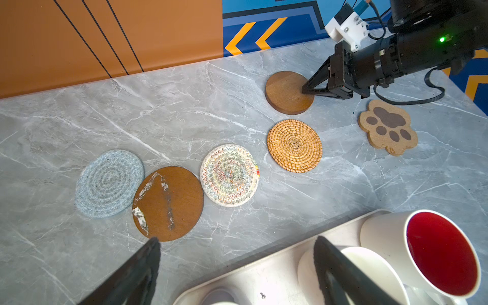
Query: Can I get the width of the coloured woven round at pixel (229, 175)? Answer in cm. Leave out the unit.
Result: 10
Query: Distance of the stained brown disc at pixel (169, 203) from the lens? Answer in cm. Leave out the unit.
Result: 27
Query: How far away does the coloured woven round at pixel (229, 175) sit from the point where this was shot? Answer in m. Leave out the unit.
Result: 0.30
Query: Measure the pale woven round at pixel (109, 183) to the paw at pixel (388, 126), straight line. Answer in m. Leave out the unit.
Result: 0.54
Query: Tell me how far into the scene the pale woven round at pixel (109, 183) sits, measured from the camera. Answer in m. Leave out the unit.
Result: 0.28
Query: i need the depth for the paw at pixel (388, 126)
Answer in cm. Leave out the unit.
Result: 36
